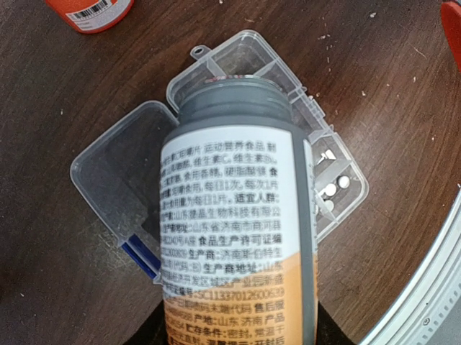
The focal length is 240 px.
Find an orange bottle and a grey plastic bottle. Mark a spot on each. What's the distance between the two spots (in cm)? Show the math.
Orange bottle: at (88, 16), depth ≈ 10.2 cm
Grey plastic bottle: at (239, 242), depth ≈ 5.3 cm
Offset in the image plane ≈ 14.1 cm
Depth offset = 10.2 - 5.3 = 4.9 cm
Distance = sqrt(offset in the image plane^2 + depth offset^2) = sqrt(14.1^2 + 4.9^2) = 14.9 cm
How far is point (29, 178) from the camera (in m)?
0.130
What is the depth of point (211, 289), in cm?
5.1
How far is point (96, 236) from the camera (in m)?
0.140
